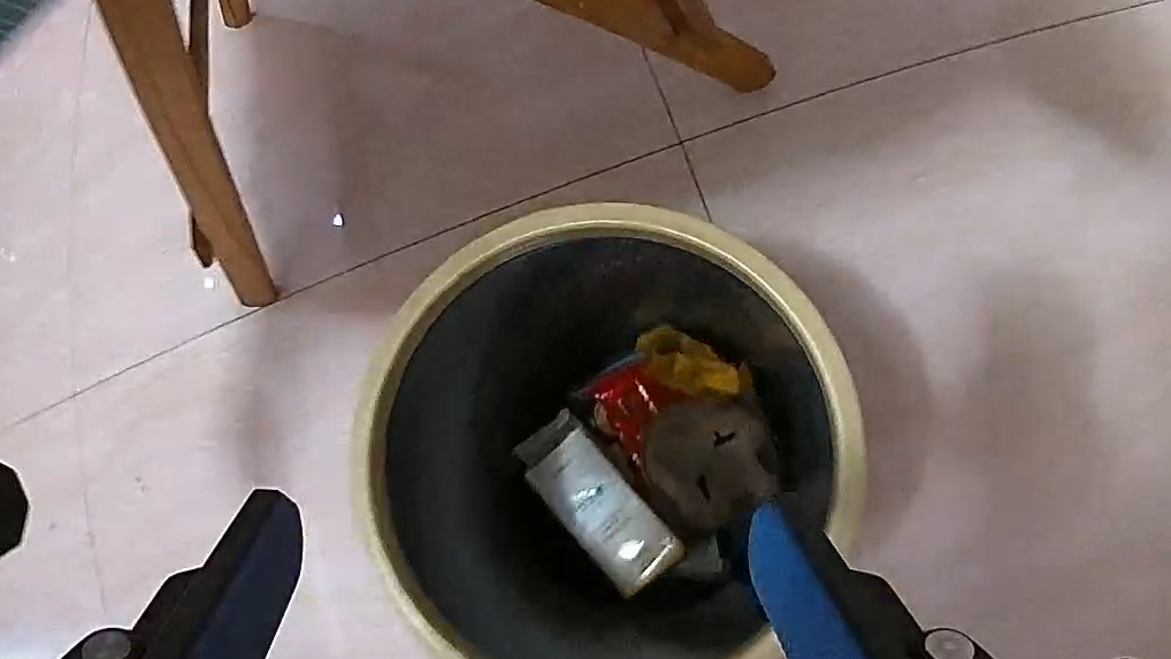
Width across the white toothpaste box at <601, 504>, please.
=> 5.4 cm
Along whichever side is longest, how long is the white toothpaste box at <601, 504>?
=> 13.2 cm
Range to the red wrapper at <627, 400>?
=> 50.0 cm
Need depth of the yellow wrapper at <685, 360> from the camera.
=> 49.1 cm
